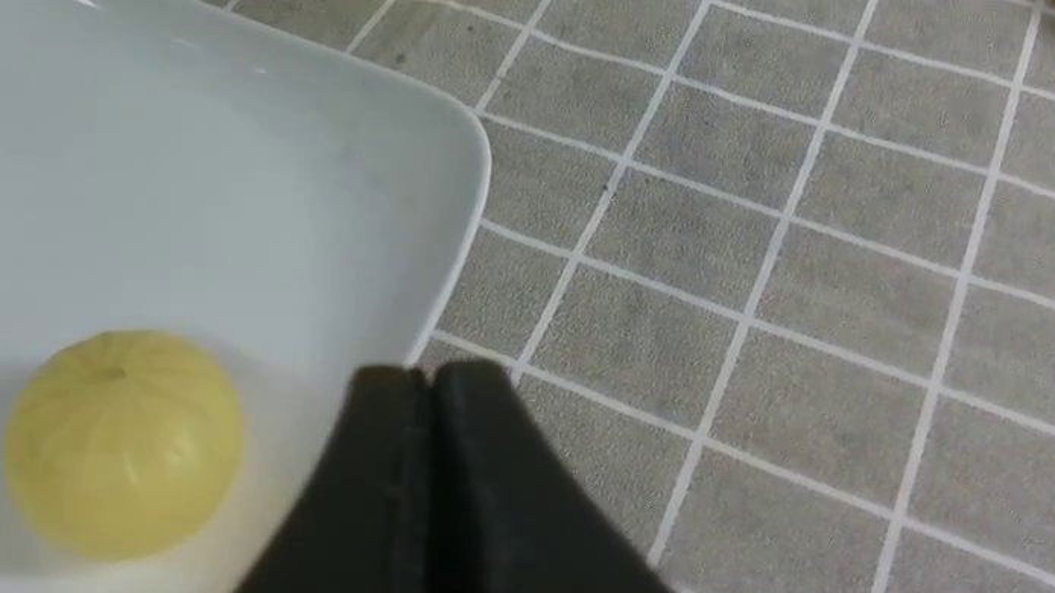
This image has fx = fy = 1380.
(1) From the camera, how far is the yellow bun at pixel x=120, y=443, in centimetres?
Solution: That's 30.4 cm.
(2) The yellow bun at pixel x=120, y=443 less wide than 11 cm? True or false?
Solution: true
